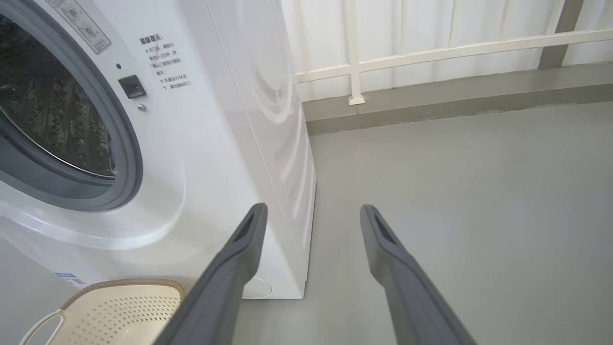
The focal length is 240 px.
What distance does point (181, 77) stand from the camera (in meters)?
0.213

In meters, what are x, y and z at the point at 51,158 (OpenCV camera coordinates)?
(-0.477, -0.025, 0.412)

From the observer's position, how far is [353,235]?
58.7 cm

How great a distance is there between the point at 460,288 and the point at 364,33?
2.996 feet

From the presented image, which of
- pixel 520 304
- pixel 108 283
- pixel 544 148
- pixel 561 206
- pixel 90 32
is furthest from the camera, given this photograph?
pixel 544 148

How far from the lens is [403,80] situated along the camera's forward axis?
1.079 metres

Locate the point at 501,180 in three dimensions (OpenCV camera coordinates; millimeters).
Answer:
(526, 25, 622)

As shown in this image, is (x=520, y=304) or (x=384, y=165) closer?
(x=520, y=304)

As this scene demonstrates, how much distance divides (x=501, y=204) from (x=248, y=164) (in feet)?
2.047

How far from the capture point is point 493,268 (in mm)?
451

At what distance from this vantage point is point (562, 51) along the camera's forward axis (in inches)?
37.38

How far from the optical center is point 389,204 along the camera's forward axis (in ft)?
2.112

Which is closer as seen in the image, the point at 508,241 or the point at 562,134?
the point at 508,241

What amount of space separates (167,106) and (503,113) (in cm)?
110.7

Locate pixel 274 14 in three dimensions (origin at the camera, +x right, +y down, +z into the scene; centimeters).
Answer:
(-6.2, -30.2, 44.4)

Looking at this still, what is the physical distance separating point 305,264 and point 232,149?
1.147 feet

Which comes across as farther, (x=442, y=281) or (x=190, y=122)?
(x=442, y=281)

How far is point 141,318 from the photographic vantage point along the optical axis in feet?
1.639

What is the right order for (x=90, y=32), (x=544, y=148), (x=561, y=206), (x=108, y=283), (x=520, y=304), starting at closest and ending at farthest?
(x=90, y=32)
(x=520, y=304)
(x=108, y=283)
(x=561, y=206)
(x=544, y=148)

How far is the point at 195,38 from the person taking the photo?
7.83 inches

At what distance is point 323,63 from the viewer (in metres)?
0.992

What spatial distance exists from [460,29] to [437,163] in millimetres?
580

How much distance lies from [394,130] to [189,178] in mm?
848
